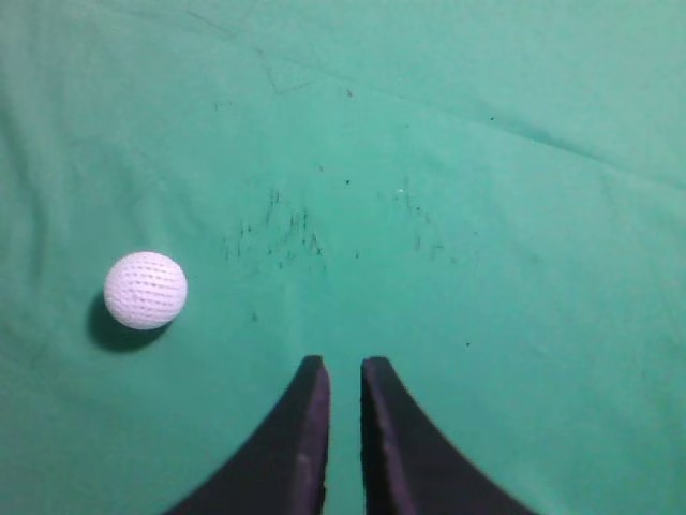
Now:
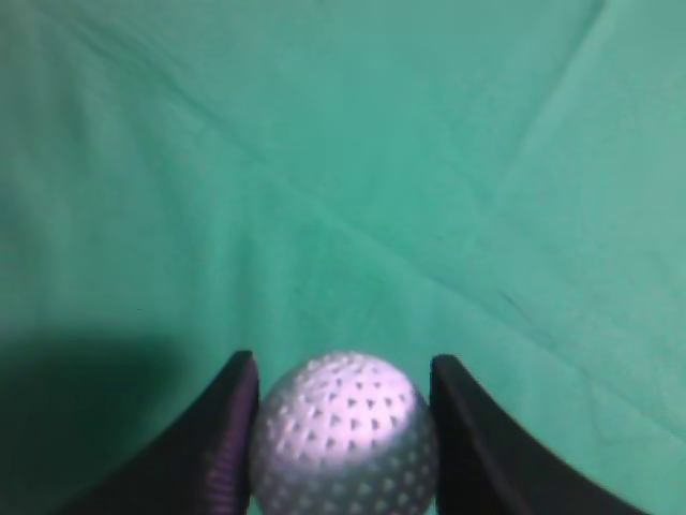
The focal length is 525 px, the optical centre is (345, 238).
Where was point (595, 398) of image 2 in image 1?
[272, 72]
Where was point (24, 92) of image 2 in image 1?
out of view
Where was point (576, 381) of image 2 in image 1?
[256, 64]
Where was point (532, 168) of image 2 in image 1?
out of view
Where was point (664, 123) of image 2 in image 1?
out of view
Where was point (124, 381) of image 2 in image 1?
out of view
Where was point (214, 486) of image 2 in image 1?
on the gripper
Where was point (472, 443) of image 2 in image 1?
on the gripper
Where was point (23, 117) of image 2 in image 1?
out of view
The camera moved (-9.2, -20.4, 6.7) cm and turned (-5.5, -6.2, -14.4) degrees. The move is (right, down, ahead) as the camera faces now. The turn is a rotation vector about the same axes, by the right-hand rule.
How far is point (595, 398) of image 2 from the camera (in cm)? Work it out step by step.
In image 1: (272, 72)
Lens distortion: small
Without the rotation = (272, 72) rotated by (5.5, 6.2, 14.4) degrees = (378, 10)
Parallax in y = 10 - 398 = -388 px
Pixels from centre = 10 - 238 = -228 px
Depth = (focal length * move down - pixels from centre * move ahead) / parallax = (525 * (-20.4) - (-228) * 6.7) / (-388) = (-10710 - (-1527.6)) / (-388) = -9182.4 / (-388) = 23.7 cm
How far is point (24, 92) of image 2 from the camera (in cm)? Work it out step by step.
In image 1: out of view, so can't triangulate
Depth by eye ≈ 27.3 cm
